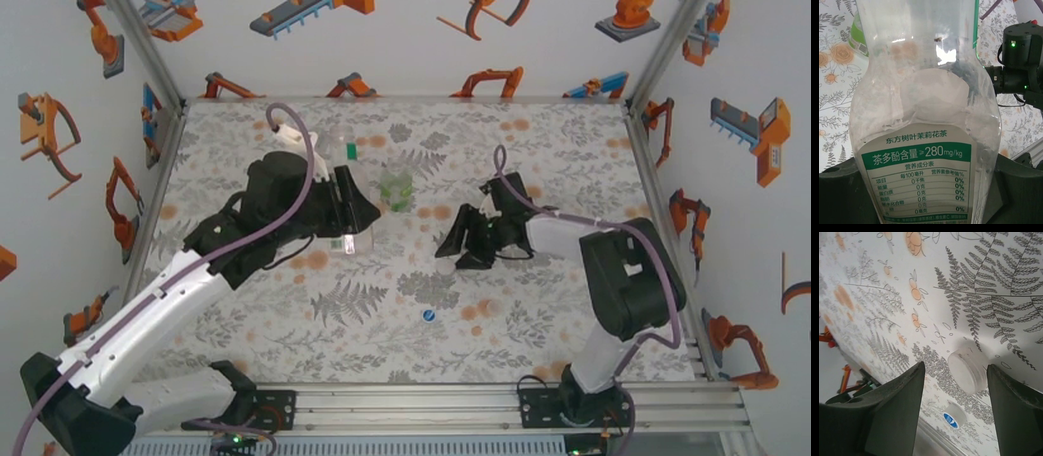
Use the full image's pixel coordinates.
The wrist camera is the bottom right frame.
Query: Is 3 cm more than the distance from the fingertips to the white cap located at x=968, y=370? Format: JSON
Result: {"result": true}
